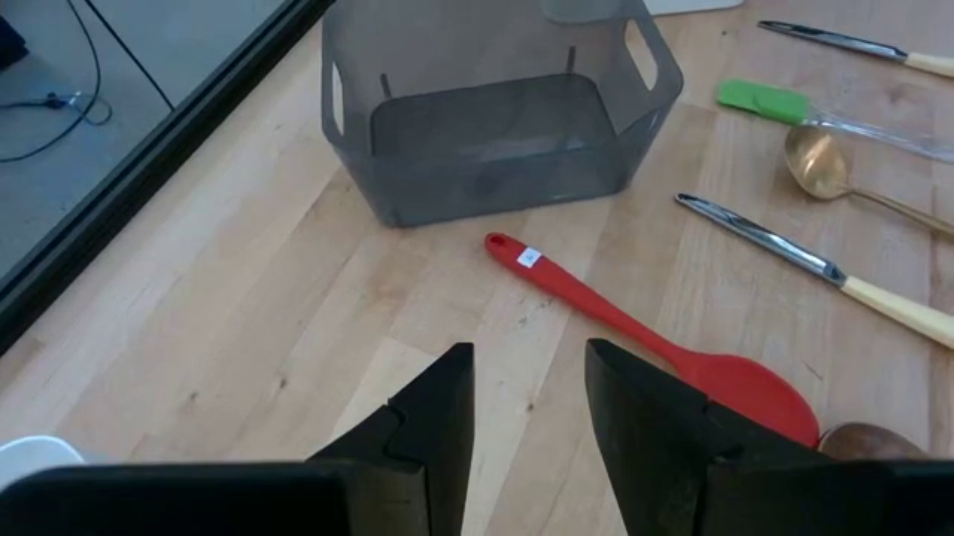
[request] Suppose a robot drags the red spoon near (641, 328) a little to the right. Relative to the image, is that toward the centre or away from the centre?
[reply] away from the centre
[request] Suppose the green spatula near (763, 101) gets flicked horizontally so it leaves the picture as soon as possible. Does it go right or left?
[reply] right
